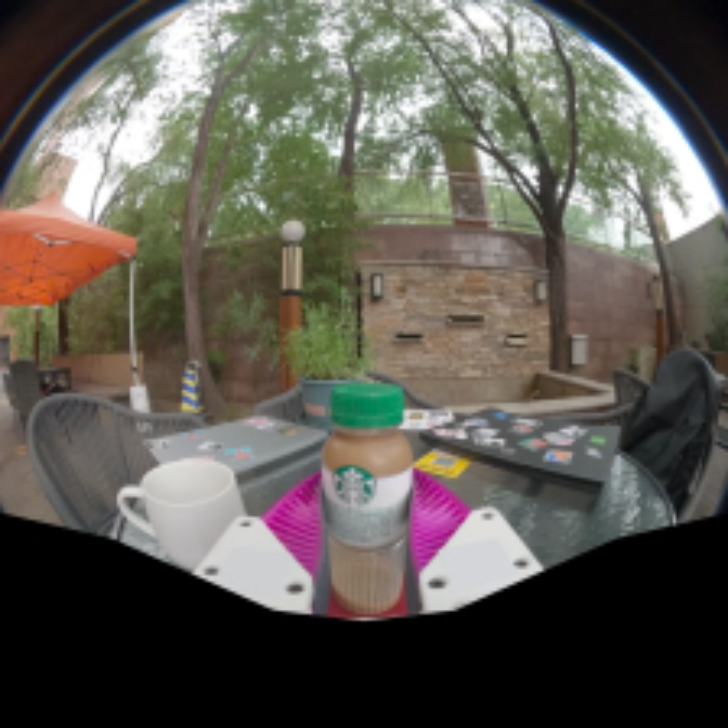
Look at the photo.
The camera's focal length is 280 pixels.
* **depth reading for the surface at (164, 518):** 14 cm
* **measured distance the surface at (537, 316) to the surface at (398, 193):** 240 cm
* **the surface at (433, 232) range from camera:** 320 cm
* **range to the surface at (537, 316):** 320 cm
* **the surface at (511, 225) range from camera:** 313 cm
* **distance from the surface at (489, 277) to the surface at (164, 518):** 369 cm
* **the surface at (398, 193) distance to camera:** 312 cm
